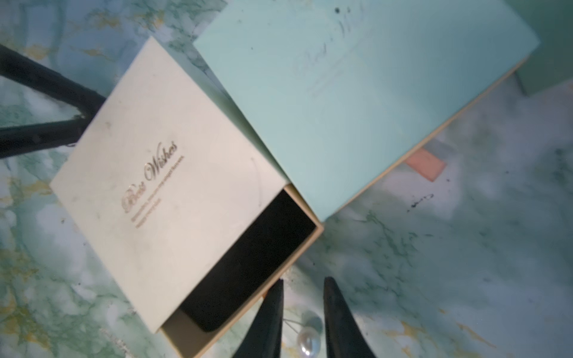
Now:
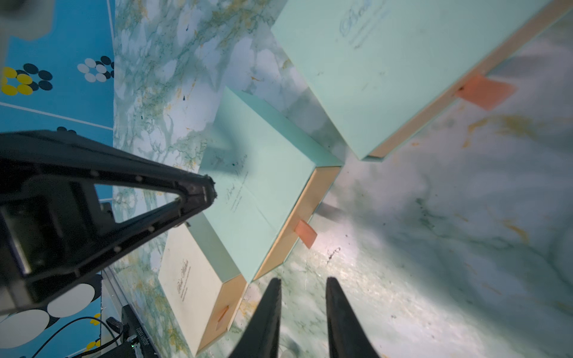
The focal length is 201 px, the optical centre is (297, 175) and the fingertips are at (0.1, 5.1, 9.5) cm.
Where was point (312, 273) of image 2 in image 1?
[376, 224]
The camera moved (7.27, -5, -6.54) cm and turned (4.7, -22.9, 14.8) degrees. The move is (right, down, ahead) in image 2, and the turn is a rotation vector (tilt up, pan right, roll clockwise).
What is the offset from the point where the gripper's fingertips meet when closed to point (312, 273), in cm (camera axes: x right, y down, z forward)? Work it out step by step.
Match in image 1: (376, 224)
Lens distortion: small
With the camera's turn undone = (376, 224) rotated by (-4.7, 22.9, -14.8) degrees = (515, 218)
Parallax in x = 515 - 312 = 203 px
Pixels from centre = 515 - 297 = 218 px
Depth = (focal length * move right - pixels from centre * move ahead) / parallax = (201 * 7.27 - 218 * (-6.54)) / 203 = (1461.27 - (-1425.72)) / 203 = 2886.99 / 203 = 14.2 cm
Right of the camera ≈ 1.1 cm
Down from the camera ≈ 6.5 cm
Offset = (right, down, depth) - fingertips = (1.1, 6.5, 14.2) - (0.1, 5.1, 9.5) = (1.0, 1.4, 4.7) cm
If I closed now, would that point be between the fingertips? no
